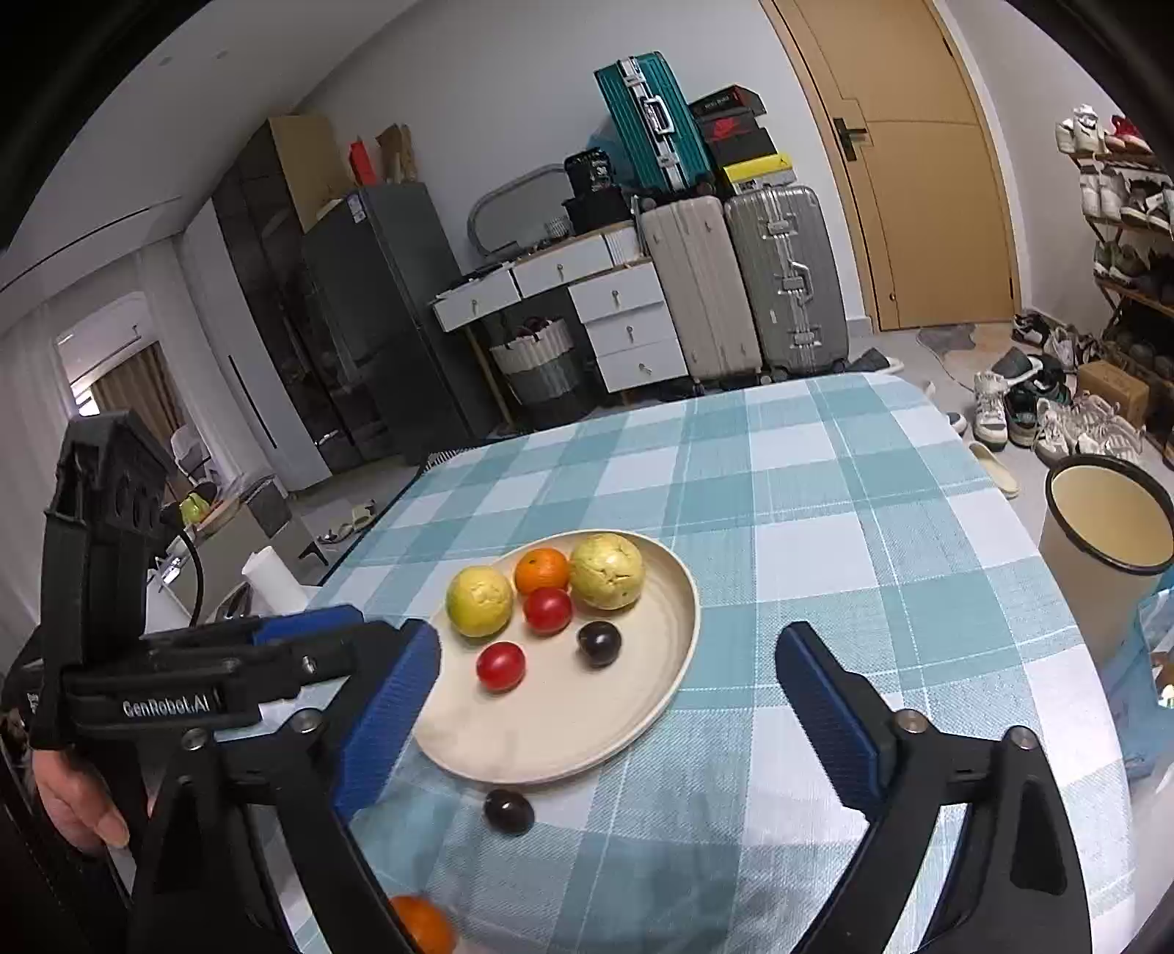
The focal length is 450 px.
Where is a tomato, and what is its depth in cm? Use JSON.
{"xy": [548, 607], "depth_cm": 28.0}
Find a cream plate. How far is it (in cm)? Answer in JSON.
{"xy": [569, 717], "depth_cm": 23.1}
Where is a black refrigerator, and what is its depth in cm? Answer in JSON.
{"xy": [376, 253], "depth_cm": 159.6}
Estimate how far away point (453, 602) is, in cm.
28.7
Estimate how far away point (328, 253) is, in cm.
162.9
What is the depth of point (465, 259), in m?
2.028
